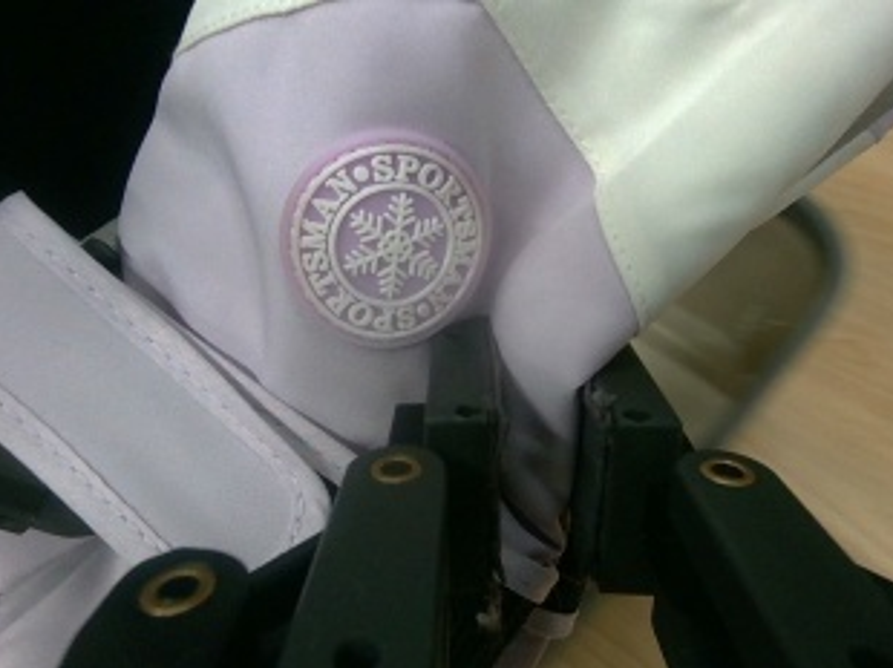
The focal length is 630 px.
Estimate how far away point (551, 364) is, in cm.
8.6
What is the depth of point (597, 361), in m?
0.085
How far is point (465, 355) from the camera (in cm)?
8.3
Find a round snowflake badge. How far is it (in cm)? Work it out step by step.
Location: (384, 220)
Edges: (364, 148), (412, 341)
Span in the image = √((412 − 364)² + (341 − 148)²) = 199 px
Actual span ≈ 2.6 cm
Depth = focal length × actual span / span in the image = 630 × 2.6 / 199 = 8.2 cm
